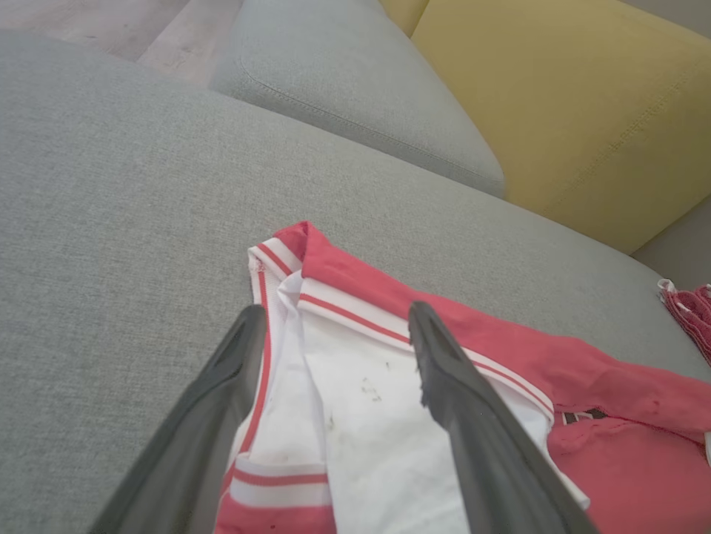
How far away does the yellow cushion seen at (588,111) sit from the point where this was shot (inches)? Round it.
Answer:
roughly 26 inches
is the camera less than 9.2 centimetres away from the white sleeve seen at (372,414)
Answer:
no
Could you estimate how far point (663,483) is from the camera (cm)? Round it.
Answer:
roughly 25 centimetres
